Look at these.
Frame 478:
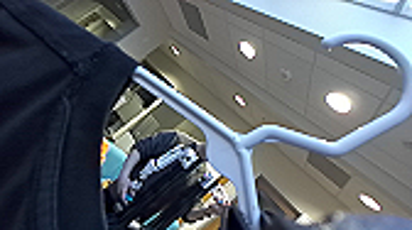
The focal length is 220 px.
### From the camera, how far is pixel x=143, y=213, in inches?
About 45.7 inches.

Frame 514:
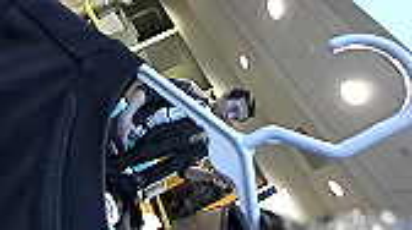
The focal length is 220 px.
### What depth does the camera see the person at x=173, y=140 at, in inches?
Estimated at 40.7 inches.

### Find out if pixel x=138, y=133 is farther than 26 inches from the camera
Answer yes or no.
Yes

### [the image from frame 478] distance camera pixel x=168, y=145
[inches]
Depth: 52.5 inches.

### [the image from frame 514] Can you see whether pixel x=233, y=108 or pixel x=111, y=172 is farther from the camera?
Pixel x=233, y=108 is further away.

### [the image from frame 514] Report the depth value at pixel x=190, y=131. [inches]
Pixel x=190, y=131 sits about 40.8 inches away.

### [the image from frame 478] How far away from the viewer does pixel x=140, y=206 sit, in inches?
44.0 inches.

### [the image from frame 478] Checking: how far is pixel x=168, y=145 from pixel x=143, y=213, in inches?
Roughly 15.7 inches.

